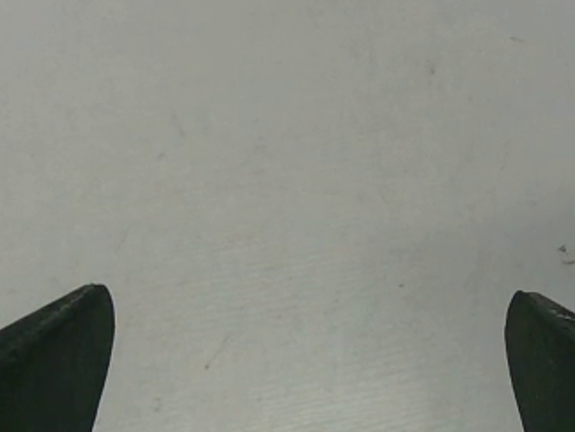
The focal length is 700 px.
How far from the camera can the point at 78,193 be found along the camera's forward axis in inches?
18.37

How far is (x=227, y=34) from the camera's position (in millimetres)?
480

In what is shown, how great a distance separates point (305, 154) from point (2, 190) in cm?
21.5

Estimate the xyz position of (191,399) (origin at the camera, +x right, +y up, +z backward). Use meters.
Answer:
(-0.053, -0.103, -0.393)

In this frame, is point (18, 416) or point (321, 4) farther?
point (321, 4)

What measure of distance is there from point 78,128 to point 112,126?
0.026 metres

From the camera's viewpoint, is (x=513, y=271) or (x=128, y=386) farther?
(x=128, y=386)

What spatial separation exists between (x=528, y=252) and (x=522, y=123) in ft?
0.258

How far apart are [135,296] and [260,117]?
13.6cm

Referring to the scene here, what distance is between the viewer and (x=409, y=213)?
1.300ft

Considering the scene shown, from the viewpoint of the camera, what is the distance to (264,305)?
0.401m

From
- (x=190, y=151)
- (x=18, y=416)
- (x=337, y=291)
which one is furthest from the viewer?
(x=190, y=151)

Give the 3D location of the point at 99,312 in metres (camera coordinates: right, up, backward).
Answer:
(-0.038, -0.020, -0.143)

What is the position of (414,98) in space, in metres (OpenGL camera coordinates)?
(0.078, 0.072, -0.422)

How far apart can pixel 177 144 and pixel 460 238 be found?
19.3 centimetres

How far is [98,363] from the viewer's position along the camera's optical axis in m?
0.142

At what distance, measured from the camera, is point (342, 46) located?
0.451m

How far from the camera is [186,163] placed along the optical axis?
17.75 inches

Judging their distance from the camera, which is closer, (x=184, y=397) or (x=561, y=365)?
(x=561, y=365)

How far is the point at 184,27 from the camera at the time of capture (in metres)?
0.493

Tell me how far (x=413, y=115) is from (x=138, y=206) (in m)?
0.182

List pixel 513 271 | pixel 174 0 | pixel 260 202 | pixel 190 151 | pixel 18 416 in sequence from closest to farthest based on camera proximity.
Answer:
pixel 18 416
pixel 513 271
pixel 260 202
pixel 190 151
pixel 174 0

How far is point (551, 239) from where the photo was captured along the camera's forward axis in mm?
368
